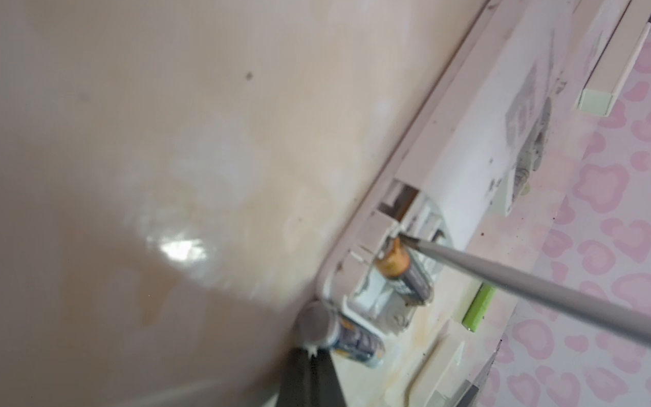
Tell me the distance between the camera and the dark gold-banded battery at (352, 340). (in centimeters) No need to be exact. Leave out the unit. 9
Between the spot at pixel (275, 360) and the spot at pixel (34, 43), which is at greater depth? spot at pixel (275, 360)
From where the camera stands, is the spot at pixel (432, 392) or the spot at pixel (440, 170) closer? spot at pixel (440, 170)
